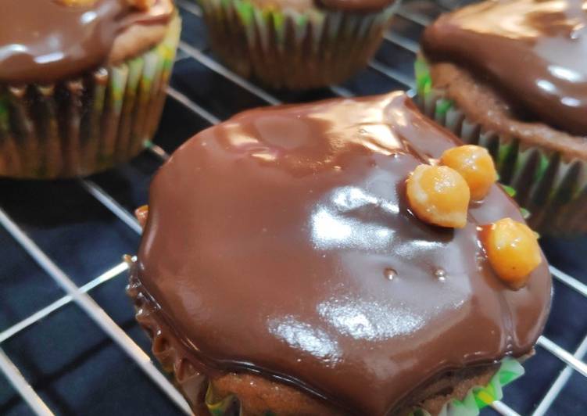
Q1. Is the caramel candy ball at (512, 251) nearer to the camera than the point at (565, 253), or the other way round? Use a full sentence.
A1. Between the point at (565, 253) and the caramel candy ball at (512, 251), the one closer to the camera is the caramel candy ball at (512, 251).

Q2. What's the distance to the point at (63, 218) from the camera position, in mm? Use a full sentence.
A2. The distance from the camera to the point at (63, 218) is 203 mm.

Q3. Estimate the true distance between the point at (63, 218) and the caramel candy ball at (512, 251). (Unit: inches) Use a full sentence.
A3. The direct distance between the point at (63, 218) and the caramel candy ball at (512, 251) works out to 3.9 in.

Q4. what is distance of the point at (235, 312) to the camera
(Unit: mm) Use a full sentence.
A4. Seen from the camera, the point at (235, 312) lies at a depth of 144 mm.

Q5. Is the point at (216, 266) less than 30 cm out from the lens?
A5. Yes

